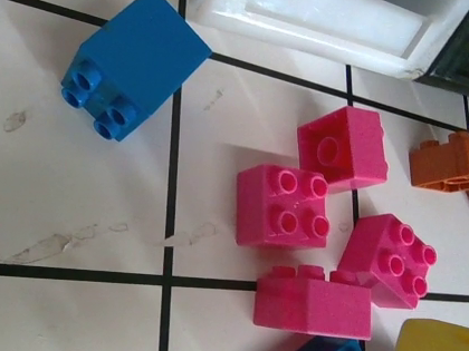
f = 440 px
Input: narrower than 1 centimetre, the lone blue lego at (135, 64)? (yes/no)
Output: no
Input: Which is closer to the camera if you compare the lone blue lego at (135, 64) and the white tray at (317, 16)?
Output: lone blue lego
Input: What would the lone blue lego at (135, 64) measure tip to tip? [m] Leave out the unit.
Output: 0.048
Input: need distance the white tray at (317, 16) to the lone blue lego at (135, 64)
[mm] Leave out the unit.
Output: 84
